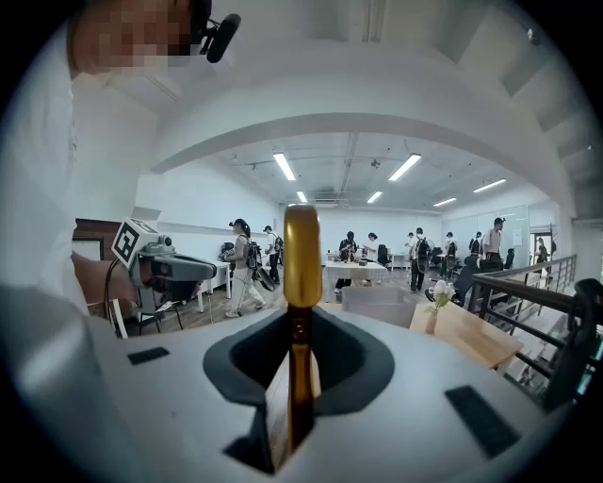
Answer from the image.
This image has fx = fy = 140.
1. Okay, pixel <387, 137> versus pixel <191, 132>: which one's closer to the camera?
Pixel <191, 132>
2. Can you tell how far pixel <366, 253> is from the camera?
4.48 meters
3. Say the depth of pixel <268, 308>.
2.43 meters
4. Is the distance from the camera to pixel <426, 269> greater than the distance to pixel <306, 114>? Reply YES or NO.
YES
